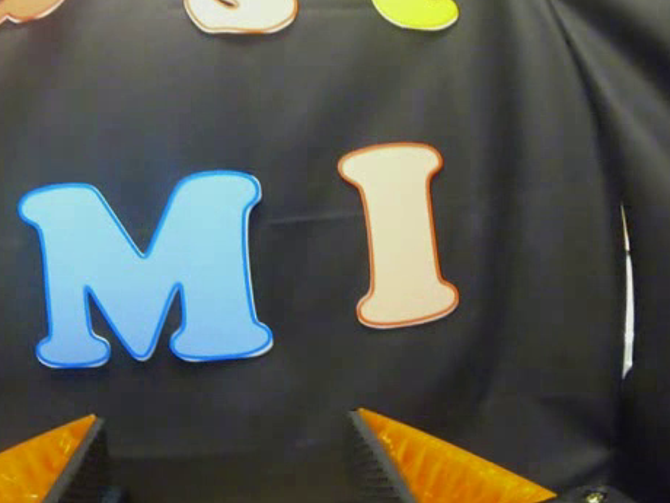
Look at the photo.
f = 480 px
[request] Out of the surface at [37, 302] and the surface at [491, 279], which is closer in?
[reply] The surface at [37, 302]
[request] Estimate the camera's range to the surface at [599, 373].
[reply] Around 68.7 cm
[request] Need the closer of the surface at [431, 197] and the surface at [61, 344] to the camera.
[reply] The surface at [61, 344]
[request] Distance of the surface at [577, 220] from the lens?
[reply] Around 69.5 cm
[request] Depth reading at the surface at [430, 85]?
[reply] Around 68.8 cm
[request] Please compute the straight-line distance between the surface at [61, 344] and the surface at [577, 220].
[reply] Around 82.0 cm
